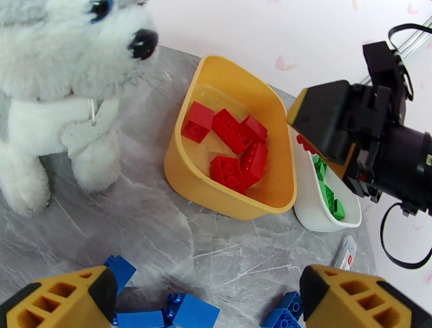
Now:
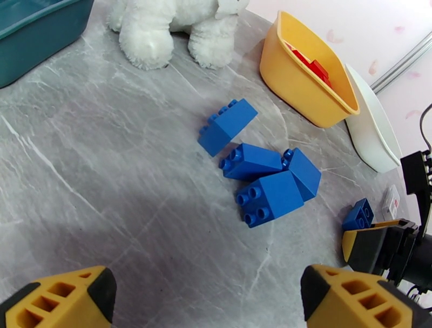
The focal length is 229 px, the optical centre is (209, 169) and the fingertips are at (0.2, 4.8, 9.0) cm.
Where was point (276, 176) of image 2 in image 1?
out of view
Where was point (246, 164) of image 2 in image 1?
out of view
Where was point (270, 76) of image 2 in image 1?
[172, 179]
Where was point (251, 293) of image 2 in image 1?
out of view
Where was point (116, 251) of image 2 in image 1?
out of view
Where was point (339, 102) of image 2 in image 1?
[258, 207]
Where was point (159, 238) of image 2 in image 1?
out of view
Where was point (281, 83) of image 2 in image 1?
[186, 190]
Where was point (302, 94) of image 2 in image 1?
[211, 200]
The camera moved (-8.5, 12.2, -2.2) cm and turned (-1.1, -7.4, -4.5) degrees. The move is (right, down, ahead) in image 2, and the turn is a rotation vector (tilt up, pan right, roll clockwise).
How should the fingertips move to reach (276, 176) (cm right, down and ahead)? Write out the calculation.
Match in image 1: out of view, so can't triangulate
Depth by eye ≈ 16.9 cm
Right of the camera ≈ 5.1 cm
Down from the camera ≈ 0.5 cm
Offset = (right, down, depth) - fingertips = (5.1, 0.5, 16.9) - (0.2, 4.8, 9.0) = (4.9, -4.3, 7.9) cm
Between the fingers? no
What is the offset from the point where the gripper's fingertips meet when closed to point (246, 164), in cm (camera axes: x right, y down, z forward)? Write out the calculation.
Match in image 1: out of view, so can't triangulate
Depth by eye ≈ 16.7 cm
Right of the camera = (x - centre x) · depth / focal length = (246 - 209) · 16.7 / 229 = 2.7 cm
Down from the camera = (y - centre y) · depth / focal length = (164 - 169) · 16.7 / 229 = -0.4 cm
Offset = (right, down, depth) - fingertips = (2.7, -0.4, 16.7) - (0.2, 4.8, 9.0) = (2.5, -5.2, 7.7) cm
Between the fingers? no
